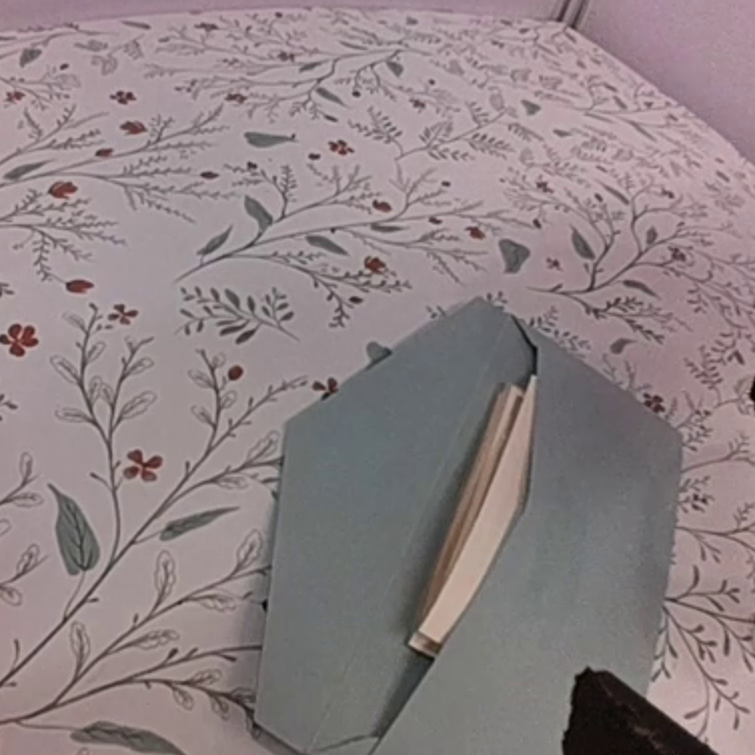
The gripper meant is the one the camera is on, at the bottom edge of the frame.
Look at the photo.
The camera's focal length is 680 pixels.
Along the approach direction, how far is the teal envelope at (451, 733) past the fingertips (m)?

About 0.056 m

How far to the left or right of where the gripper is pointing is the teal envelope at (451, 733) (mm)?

52 mm right

